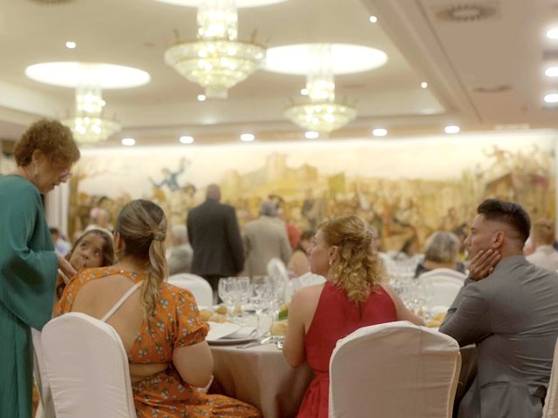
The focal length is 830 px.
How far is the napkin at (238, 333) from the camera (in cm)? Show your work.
Endpoints: (223, 337), (257, 335)
Actual size ≈ 18.2 cm
Size in pixels = √((257 − 223)² + (337 − 335)²) = 34 px
Distance from the camera = focal length × actual size ÷ size in pixels = 830 × 18.2 ÷ 34 = 444.3 cm
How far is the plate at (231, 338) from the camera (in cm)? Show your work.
Endpoints: (207, 343), (258, 333)
Actual size ≈ 25.8 cm
Size in pixels = √((258 − 207)² + (343 − 333)²) = 52 px
Distance from the camera = focal length × actual size ÷ size in pixels = 830 × 25.8 ÷ 52 = 411.8 cm
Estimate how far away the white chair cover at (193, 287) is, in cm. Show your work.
Endpoints: (172, 275), (212, 306)
Actual size ≈ 43.2 cm
Size in pixels = √((212 − 172)² + (306 − 275)²) = 51 px
Distance from the camera = focal length × actual size ÷ size in pixels = 830 × 43.2 ÷ 51 = 703.1 cm
